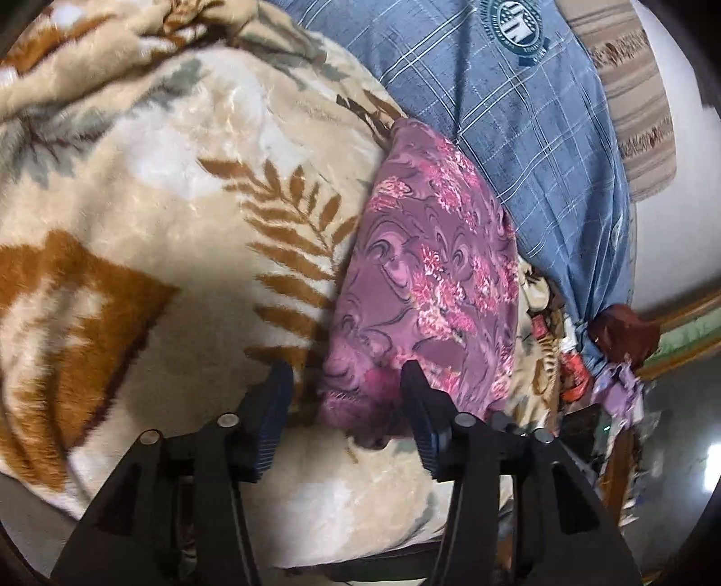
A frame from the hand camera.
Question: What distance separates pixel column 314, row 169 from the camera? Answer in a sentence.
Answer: Measured from the camera, pixel column 314, row 169 is 17.4 centimeters away.

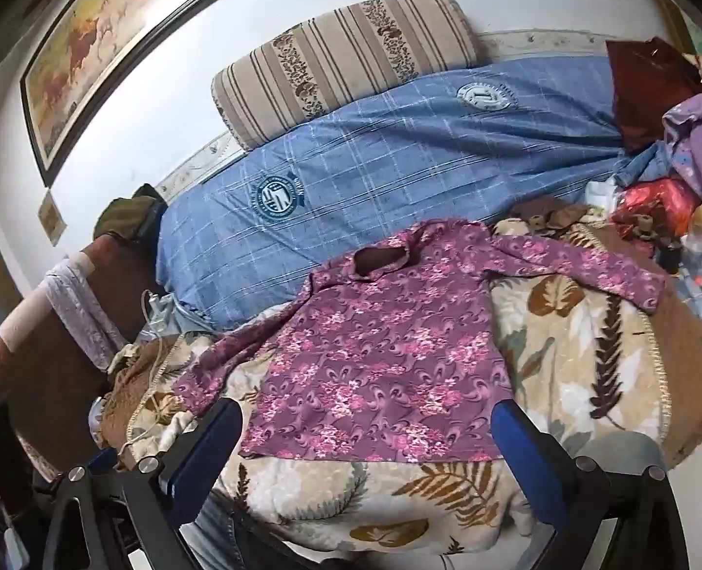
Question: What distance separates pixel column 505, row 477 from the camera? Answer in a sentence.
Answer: Measured from the camera, pixel column 505, row 477 is 25.5 centimeters away.

